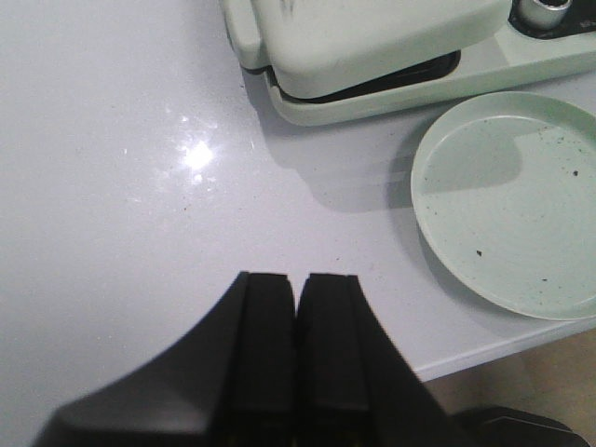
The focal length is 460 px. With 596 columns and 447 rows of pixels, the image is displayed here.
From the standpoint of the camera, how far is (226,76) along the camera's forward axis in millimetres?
419

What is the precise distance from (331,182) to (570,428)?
0.940m

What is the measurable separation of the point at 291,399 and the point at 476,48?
0.346 meters

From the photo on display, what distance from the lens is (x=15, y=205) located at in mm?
369

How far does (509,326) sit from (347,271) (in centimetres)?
12.2

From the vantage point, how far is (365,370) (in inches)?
3.11

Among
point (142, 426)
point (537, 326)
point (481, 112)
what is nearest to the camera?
point (142, 426)

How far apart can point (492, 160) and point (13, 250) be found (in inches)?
15.09

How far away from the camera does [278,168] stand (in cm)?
38.3

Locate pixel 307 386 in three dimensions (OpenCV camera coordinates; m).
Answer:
(0.001, 0.030, 0.076)

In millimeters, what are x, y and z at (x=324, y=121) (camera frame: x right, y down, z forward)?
(20, -64, 355)

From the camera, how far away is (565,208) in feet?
1.188

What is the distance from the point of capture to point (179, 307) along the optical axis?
0.338 meters

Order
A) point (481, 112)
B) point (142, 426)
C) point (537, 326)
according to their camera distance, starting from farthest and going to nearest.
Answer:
point (481, 112) → point (537, 326) → point (142, 426)

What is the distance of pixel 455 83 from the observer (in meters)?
0.351

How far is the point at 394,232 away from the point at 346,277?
258 millimetres

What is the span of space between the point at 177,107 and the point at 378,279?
22.7 centimetres

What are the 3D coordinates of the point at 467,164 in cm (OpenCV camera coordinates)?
(13.8, -3.3, 37.7)

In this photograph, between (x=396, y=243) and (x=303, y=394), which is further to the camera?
(x=396, y=243)

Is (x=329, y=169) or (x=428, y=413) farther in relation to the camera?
(x=329, y=169)

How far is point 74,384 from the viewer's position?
31.7 centimetres

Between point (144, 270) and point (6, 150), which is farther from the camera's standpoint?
point (6, 150)

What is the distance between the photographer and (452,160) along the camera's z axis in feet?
1.241
